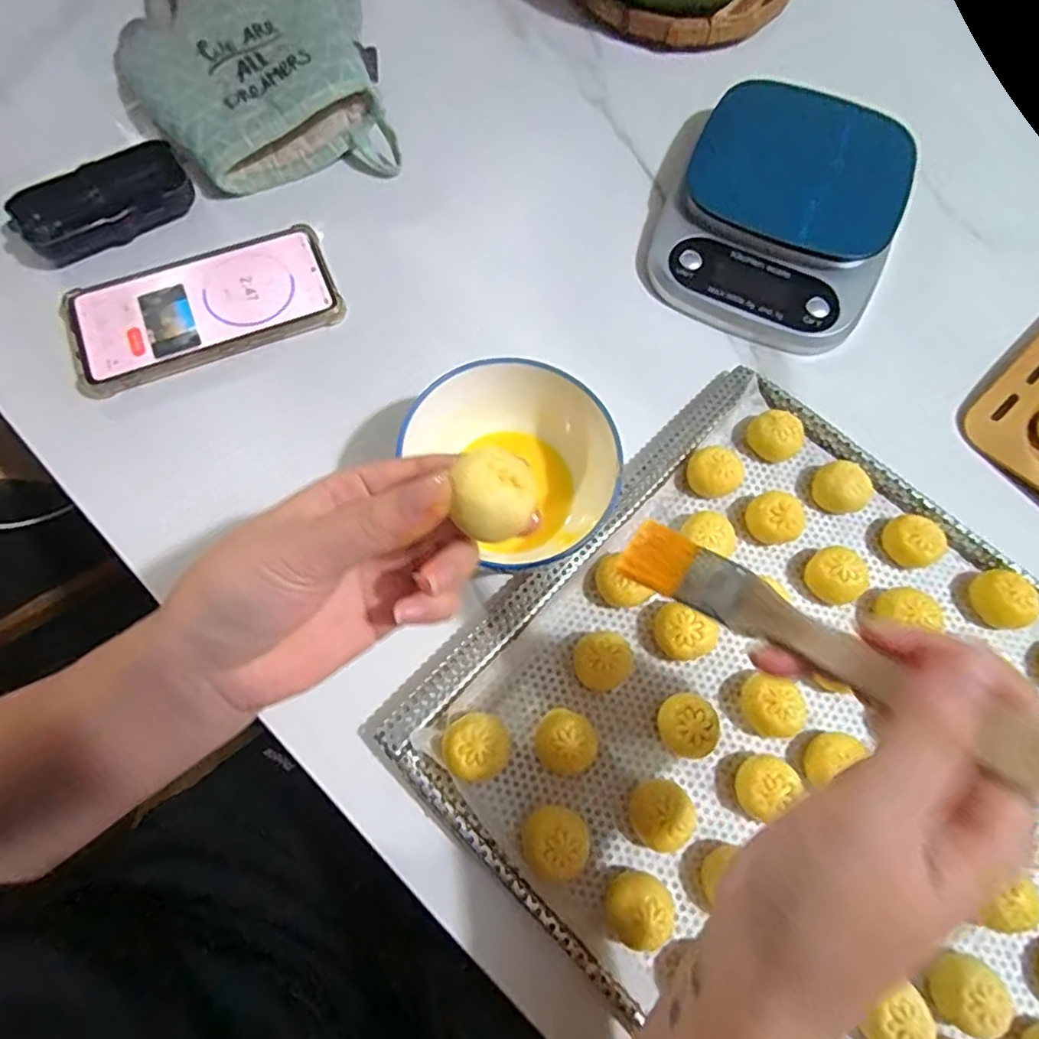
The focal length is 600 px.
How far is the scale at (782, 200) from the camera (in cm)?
41.7
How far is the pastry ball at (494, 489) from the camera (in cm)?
19.1
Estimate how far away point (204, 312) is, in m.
0.380
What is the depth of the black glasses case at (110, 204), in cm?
40.5
